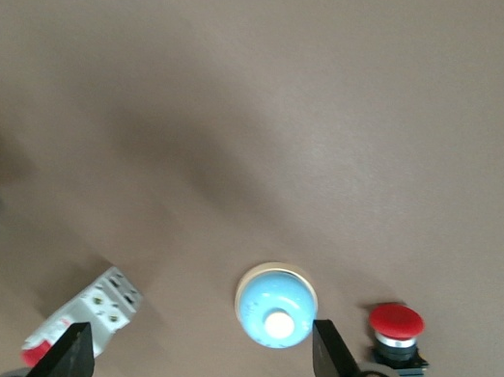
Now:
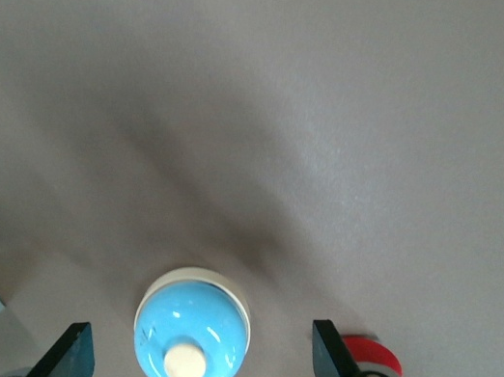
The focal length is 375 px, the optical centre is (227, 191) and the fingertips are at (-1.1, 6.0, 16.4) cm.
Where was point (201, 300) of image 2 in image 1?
[282, 283]
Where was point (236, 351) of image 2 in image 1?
[310, 315]
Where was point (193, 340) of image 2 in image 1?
[282, 310]
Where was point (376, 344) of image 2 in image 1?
[404, 308]
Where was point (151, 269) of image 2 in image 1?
[241, 264]
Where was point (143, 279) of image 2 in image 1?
[237, 271]
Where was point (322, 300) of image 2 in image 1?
[363, 278]
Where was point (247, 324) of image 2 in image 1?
[314, 297]
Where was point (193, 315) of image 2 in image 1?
[279, 294]
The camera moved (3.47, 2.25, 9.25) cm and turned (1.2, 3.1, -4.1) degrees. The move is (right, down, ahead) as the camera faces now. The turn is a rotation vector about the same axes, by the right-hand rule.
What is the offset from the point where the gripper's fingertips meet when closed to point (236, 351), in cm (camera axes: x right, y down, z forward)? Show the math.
Same point in image 1: (310, 315)
Lens distortion: small
Corrected for the turn = (310, 315) rotated by (-1.2, -3.1, 4.1) degrees = (280, 327)
Parallax in x = 280 - 236 = 44 px
Pixels from centre = 280 - 227 = 53 px
Depth = (focal length * move right - pixels from centre * move ahead) / parallax = (375 * 3.47 - 53 * 9.25) / 44 = (1301.25 - 490.25) / 44 = 811 / 44 = 18.4 cm
Right of the camera = (x - centre x) * depth / focal length = (236 - 227) * 18.4 / 375 = 0.4 cm
Down from the camera = (y - centre y) * depth / focal length = (351 - 191) * 18.4 / 375 = 7.9 cm
From the fingertips = (right, down, depth) - fingertips = (0.4, 7.9, 18.4) - (-1.1, 6.0, 16.4) = (1.5, 1.9, 2.0) cm
Between the fingers? no
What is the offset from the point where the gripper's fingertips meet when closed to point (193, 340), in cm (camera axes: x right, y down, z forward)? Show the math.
Same point in image 1: (282, 310)
Lens distortion: small
Corrected for the turn = (282, 310) rotated by (-1.2, -3.1, 4.1) degrees = (253, 321)
Parallax in x = 253 - 193 = 60 px
Pixels from centre = 253 - 227 = 26 px
Depth = (focal length * move right - pixels from centre * move ahead) / parallax = (375 * 3.47 - 26 * 9.25) / 60 = (1301.25 - 240.5) / 60 = 1060.75 / 60 = 17.7 cm
Right of the camera = (x - centre x) * depth / focal length = (193 - 227) * 17.7 / 375 = -1.6 cm
Down from the camera = (y - centre y) * depth / focal length = (340 - 191) * 17.7 / 375 = 7.0 cm
From the fingertips = (right, down, depth) - fingertips = (-1.6, 7.0, 17.7) - (-1.1, 6.0, 16.4) = (-0.5, 1.0, 1.3) cm
Between the fingers? maybe
